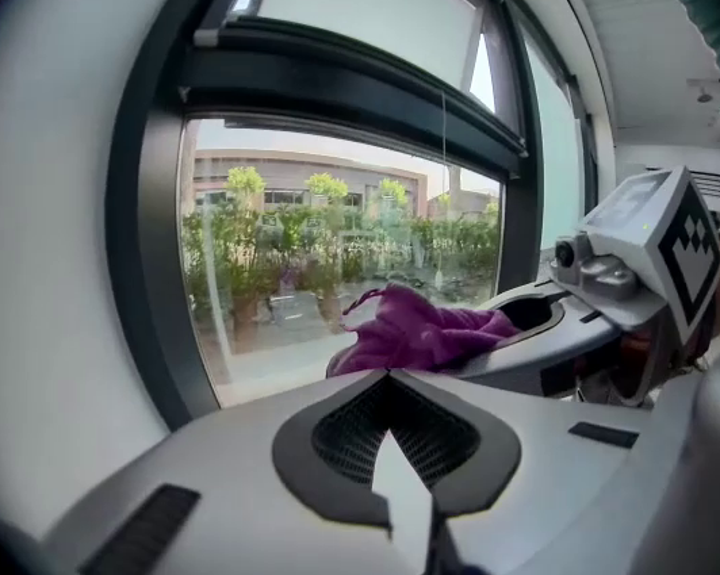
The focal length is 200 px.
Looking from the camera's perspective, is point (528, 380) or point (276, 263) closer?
point (528, 380)

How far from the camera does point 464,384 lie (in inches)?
3.22

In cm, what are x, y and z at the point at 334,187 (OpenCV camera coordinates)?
(-4.9, -18.1, 34.7)

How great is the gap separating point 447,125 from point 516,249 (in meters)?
0.486

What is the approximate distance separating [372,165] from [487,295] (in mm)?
590

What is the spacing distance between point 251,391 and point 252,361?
0.070m

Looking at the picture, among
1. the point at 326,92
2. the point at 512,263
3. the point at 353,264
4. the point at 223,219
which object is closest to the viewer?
the point at 326,92

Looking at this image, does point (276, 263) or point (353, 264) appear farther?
point (353, 264)

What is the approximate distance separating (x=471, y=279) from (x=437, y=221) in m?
0.242

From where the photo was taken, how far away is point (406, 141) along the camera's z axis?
1.088 feet

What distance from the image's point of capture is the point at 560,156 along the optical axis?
2.596ft

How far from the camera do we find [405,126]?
29.3 centimetres

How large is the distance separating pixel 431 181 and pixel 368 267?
25.7 cm

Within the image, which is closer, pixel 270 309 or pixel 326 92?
pixel 326 92

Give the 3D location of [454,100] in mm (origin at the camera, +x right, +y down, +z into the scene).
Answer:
(179, -373, 286)

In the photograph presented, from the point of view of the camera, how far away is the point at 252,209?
30.1 centimetres

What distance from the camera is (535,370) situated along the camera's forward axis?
0.068 m

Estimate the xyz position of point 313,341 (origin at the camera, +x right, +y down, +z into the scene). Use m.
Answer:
(-0.096, 0.110, 0.414)

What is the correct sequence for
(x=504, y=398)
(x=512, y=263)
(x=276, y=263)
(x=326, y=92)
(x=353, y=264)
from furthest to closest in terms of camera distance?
1. (x=512, y=263)
2. (x=353, y=264)
3. (x=276, y=263)
4. (x=326, y=92)
5. (x=504, y=398)

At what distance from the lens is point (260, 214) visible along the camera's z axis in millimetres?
310

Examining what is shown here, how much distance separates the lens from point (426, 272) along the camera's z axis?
0.499 m

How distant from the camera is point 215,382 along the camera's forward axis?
34.0 cm

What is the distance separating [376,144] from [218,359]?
494 mm
